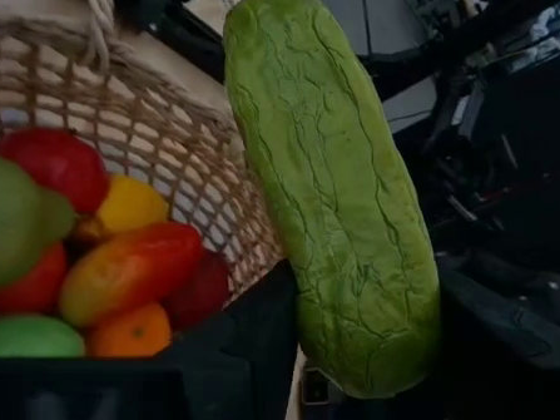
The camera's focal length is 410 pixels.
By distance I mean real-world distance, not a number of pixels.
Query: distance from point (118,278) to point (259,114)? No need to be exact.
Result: 233 millimeters
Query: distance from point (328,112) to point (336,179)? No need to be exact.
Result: 16 millimeters
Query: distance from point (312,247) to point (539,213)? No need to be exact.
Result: 2480 millimeters
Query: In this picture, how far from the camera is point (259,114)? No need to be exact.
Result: 97 millimeters
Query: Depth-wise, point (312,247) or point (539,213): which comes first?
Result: Point (312,247)
